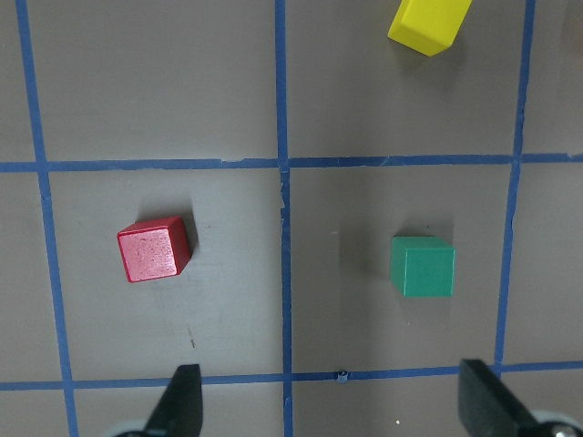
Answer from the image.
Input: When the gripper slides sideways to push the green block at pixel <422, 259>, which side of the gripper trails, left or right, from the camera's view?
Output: left
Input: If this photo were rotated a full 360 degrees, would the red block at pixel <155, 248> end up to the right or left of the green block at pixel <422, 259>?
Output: left
